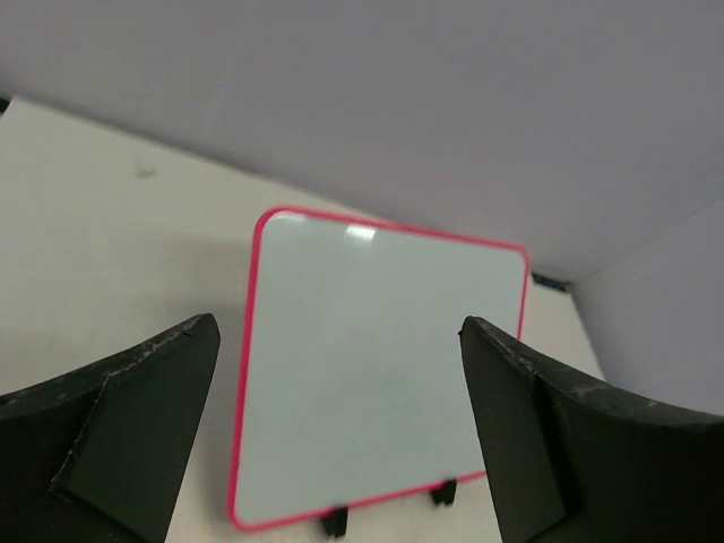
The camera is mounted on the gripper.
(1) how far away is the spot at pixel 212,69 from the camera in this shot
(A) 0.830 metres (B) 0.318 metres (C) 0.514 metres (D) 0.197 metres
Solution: (C)
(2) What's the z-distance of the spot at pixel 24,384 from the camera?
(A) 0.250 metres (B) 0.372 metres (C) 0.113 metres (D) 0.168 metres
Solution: (B)
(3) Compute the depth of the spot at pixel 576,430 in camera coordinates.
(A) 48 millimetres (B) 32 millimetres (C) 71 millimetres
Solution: (C)
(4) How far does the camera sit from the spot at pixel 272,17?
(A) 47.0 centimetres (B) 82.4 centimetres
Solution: (A)
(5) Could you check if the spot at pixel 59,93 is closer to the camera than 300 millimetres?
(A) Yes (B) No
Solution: (B)
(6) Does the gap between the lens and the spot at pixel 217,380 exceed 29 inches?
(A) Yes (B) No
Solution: (B)
